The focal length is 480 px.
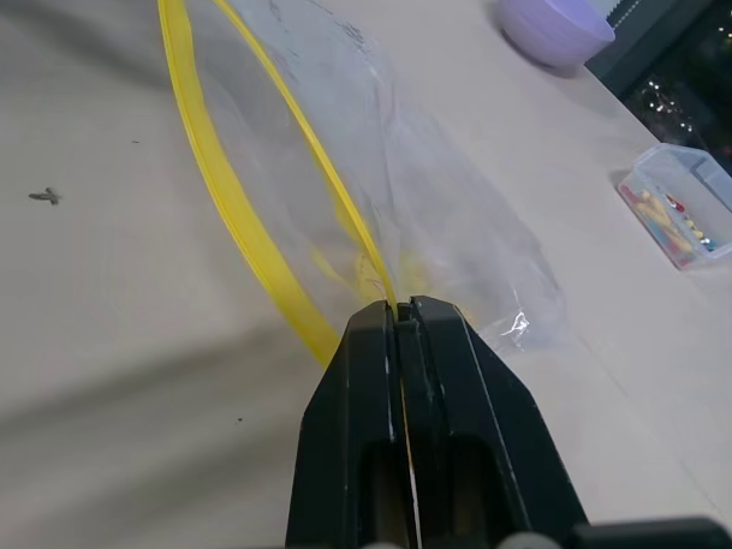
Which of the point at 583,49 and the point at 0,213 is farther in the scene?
the point at 583,49

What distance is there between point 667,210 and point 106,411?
39.8 cm

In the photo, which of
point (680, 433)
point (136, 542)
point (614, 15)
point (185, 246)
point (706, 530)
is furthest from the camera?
point (614, 15)

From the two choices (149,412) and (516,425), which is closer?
(516,425)

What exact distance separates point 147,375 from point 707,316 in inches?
15.22

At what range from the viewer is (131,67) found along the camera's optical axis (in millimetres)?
204

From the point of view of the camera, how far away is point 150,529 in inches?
4.68

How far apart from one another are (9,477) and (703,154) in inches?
20.95

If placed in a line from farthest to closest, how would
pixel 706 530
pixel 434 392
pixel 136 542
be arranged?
pixel 136 542, pixel 434 392, pixel 706 530

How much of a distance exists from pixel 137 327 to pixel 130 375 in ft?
0.052

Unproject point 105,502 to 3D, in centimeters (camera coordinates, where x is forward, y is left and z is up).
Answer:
(11.7, 6.6, -5.8)

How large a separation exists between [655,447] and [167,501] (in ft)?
0.759

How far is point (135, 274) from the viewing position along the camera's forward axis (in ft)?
0.507

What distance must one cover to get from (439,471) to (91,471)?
3.97 inches

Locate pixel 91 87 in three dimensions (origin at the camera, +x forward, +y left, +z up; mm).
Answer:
(188, 110, 76)

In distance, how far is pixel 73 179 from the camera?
162 millimetres

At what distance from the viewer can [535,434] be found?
6.3cm

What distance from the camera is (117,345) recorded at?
14.0 cm

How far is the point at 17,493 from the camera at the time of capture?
0.110 m

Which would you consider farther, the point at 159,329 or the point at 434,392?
the point at 159,329

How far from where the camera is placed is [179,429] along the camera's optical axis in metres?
0.136

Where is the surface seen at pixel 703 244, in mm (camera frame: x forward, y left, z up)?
(397, -281, 25)

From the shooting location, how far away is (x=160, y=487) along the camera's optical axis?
0.125 metres
